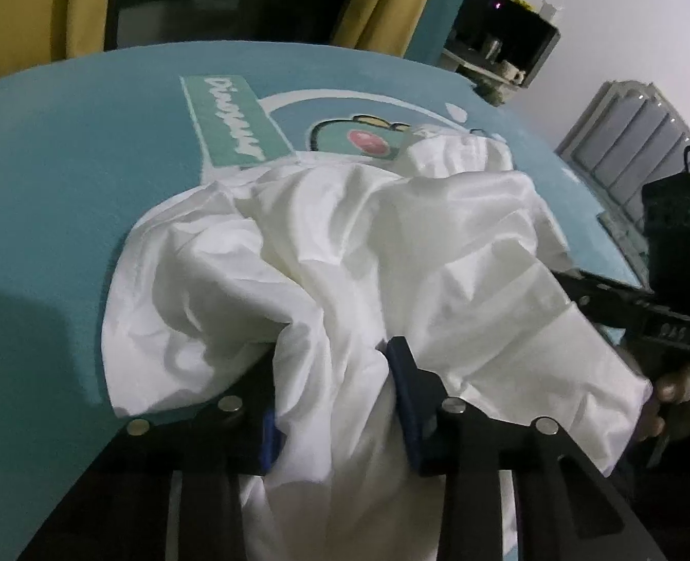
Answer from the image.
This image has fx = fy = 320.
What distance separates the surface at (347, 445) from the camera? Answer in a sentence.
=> The camera sees the surface at (347, 445) at a depth of 8.7 cm.
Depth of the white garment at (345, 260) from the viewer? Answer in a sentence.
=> The distance between the camera and the white garment at (345, 260) comes out to 12.7 cm.
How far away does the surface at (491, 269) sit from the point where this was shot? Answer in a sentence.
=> Along the camera's viewing axis, the surface at (491, 269) is 14.3 cm out.
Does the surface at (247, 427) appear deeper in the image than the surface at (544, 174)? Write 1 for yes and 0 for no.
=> 0
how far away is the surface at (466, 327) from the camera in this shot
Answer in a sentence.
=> Looking through the camera, the surface at (466, 327) is about 12.9 cm away.
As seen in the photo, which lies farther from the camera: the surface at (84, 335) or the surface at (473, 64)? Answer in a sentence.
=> Given the surface at (84, 335) and the surface at (473, 64), the farther one from the lens is the surface at (473, 64).
